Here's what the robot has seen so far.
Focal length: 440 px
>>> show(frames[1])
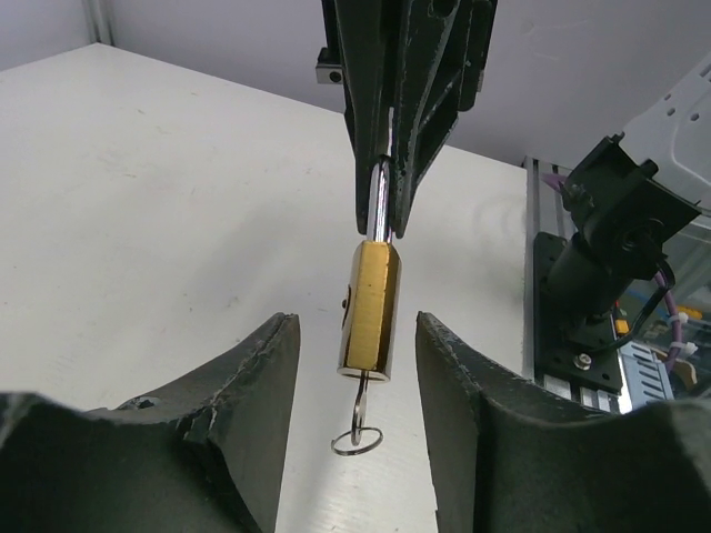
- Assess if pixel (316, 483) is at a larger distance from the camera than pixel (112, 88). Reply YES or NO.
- NO
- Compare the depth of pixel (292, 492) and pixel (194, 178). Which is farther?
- pixel (194, 178)
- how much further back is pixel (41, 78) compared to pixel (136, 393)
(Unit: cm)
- 29.1 centimetres
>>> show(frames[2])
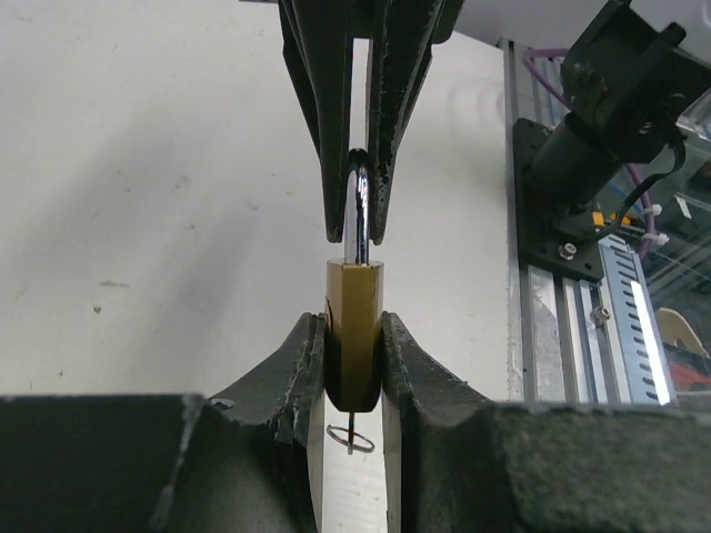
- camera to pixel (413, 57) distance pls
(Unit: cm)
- 10.8 centimetres
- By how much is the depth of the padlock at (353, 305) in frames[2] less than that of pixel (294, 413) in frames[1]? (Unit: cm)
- 17.4 centimetres
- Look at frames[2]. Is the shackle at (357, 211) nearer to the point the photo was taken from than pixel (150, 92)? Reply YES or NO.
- YES
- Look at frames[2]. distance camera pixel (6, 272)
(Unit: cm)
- 21.9 centimetres
